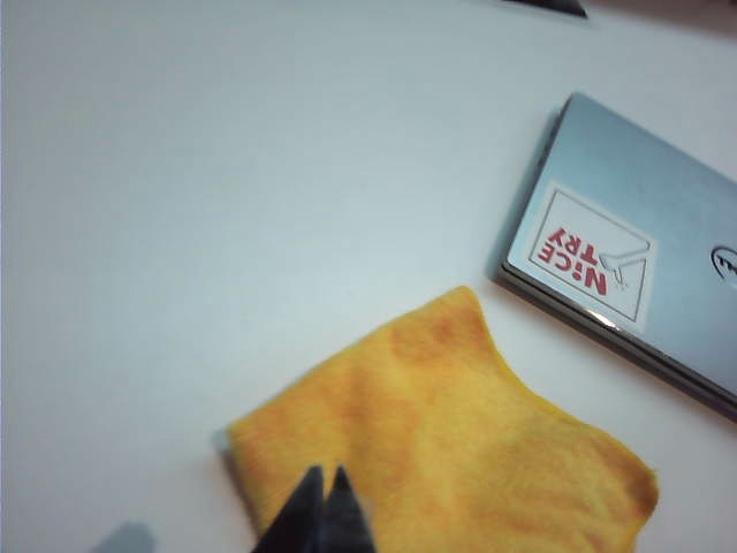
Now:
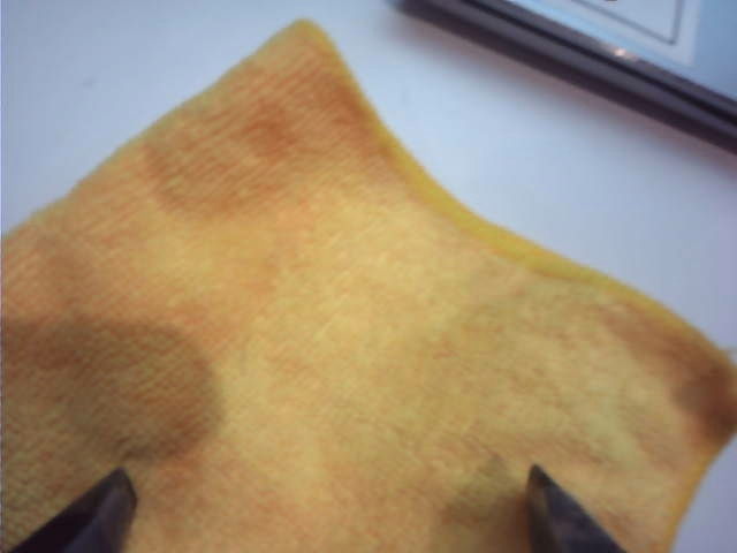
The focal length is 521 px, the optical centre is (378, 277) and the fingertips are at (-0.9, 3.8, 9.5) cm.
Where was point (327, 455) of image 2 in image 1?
[457, 488]
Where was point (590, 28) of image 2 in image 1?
[593, 308]
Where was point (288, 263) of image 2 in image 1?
[441, 393]
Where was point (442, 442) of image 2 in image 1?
[513, 491]
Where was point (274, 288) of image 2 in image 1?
[435, 403]
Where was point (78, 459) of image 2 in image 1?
[351, 462]
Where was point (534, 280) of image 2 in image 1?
[559, 423]
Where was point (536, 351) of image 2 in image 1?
[560, 455]
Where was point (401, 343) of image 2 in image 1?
[491, 443]
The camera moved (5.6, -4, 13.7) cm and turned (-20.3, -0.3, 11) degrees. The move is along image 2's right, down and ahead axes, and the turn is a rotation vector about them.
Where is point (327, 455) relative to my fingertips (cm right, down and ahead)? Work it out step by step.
In image 1: (457, 488)
Lens distortion: small
Without the rotation = (457, 488) rotated by (20.3, 0.3, -11) degrees = (474, 277)
Shift in y = 277 - 455 = -178 px
Pixels from centre = 277 - 277 = 0 px
Depth = (focal length × move down - pixels from centre × move ahead) / shift = (521 × (-4) - 0 × 13.7) / (-178) = (-2084 - 0) / (-178) = -2084 / (-178) = 11.7 cm
Right of the camera = (x - centre x) × depth / focal length = (327 - 378) × 11.7 / 521 = -1.1 cm
Down from the camera = (y - centre y) × depth / focal length = (455 - 277) × 11.7 / 521 = 4.0 cm
Offset = (right, down, depth) - fingertips = (-1.1, 4.0, 11.7) - (-0.9, 3.8, 9.5) = (-0.2, 0.2, 2.2) cm
Between the fingers? no
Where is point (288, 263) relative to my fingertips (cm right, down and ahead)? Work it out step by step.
In image 1: (441, 393)
Lens distortion: small
Without the rotation = (441, 393) rotated by (20.3, 0.3, -11) degrees = (446, 193)
Shift in x = 446 - 288 = 158 px
Pixels from centre = 446 - 378 = 68 px
Depth = (focal length × move right - pixels from centre × move ahead) / shift = (521 × 5.6 - 68 × 13.7) / 158 = (2917.6 - 931.6) / 158 = 1986 / 158 = 12.6 cm
Right of the camera = (x - centre x) × depth / focal length = (288 - 378) × 12.6 / 521 = -2.2 cm
Down from the camera = (y - centre y) × depth / focal length = (263 - 277) × 12.6 / 521 = -0.3 cm
Offset = (right, down, depth) - fingertips = (-2.2, -0.3, 12.6) - (-0.9, 3.8, 9.5) = (-1.3, -4.1, 3.1) cm
Between the fingers? no
